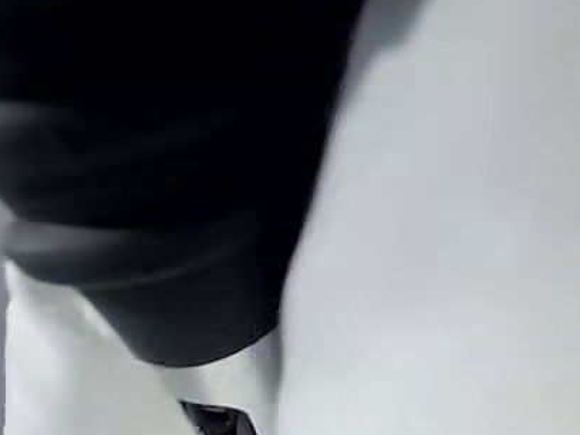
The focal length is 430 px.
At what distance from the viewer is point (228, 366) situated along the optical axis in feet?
0.251

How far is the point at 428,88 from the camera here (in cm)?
6.5

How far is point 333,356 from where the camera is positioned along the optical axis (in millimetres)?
78

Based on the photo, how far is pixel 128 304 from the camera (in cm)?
7.2

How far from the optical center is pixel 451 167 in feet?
0.305

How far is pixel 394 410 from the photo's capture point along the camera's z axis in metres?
0.059

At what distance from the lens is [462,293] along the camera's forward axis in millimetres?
69

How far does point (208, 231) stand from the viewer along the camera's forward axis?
65mm

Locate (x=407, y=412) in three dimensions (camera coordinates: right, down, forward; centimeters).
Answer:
(1.7, 2.8, 5.9)

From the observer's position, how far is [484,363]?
8.7 cm

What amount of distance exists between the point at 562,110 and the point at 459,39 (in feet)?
0.048

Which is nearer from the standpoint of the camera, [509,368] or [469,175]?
[469,175]

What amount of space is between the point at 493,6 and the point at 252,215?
41 millimetres

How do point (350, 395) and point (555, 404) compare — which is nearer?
point (555, 404)

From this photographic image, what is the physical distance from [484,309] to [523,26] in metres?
0.039

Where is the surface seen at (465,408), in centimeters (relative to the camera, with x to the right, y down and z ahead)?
(2.5, 2.7, 5.6)

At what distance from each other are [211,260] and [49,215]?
0.024 meters

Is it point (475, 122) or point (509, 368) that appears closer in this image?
point (475, 122)

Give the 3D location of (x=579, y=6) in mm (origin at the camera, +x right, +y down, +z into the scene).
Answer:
(31, -23, 45)
